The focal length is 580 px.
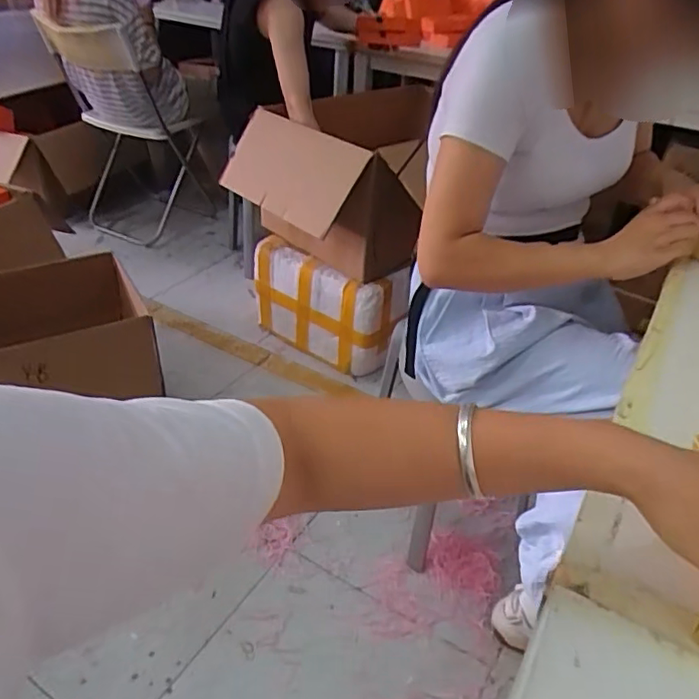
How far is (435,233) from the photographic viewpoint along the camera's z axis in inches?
29.67

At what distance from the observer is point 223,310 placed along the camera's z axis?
209.0cm

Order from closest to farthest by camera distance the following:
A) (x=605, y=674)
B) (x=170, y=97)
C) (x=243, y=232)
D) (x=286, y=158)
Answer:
(x=605, y=674), (x=286, y=158), (x=170, y=97), (x=243, y=232)

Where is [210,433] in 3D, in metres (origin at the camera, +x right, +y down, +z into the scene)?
(-0.067, 0.040, 0.278)

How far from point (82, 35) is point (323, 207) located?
119.5 centimetres

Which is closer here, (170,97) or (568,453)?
(568,453)

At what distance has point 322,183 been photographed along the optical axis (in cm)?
147.3

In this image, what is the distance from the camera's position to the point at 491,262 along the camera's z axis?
2.427 feet

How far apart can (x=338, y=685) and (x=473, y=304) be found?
2.288 ft

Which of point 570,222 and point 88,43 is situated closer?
point 570,222

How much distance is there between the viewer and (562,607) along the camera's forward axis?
0.338 m

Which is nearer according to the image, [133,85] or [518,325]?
[518,325]

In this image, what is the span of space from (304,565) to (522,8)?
1.033 metres

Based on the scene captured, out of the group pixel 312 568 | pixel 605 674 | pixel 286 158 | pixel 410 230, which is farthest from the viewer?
pixel 286 158

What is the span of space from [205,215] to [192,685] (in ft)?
6.612

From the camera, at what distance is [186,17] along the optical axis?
8.327ft

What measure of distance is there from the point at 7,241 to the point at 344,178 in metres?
1.046

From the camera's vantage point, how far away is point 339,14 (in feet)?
6.347

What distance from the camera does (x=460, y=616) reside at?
1.094 m

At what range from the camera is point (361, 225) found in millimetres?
1454

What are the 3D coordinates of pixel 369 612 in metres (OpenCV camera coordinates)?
(0.039, 0.507, 1.108)

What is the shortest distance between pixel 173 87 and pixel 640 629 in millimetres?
2320

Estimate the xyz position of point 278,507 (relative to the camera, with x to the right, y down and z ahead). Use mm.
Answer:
(-43, 95, 347)
